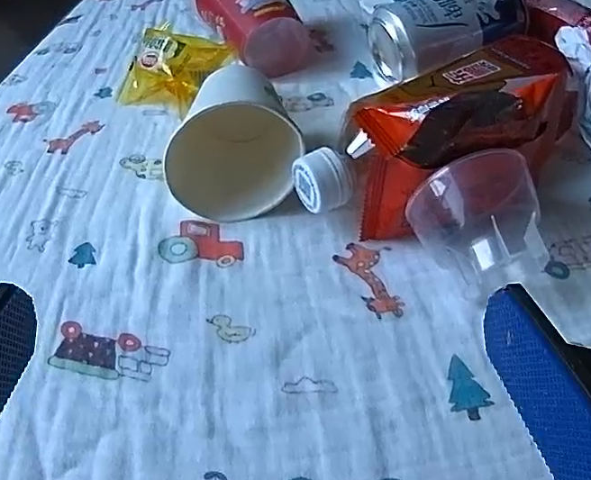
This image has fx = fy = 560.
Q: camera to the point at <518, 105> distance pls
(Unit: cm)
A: ~23.6 cm.
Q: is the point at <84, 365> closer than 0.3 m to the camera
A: Yes.
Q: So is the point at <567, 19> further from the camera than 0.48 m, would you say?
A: No.
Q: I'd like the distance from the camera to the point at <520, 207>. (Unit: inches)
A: ~9.5 in.
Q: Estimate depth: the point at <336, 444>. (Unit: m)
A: ~0.207 m.
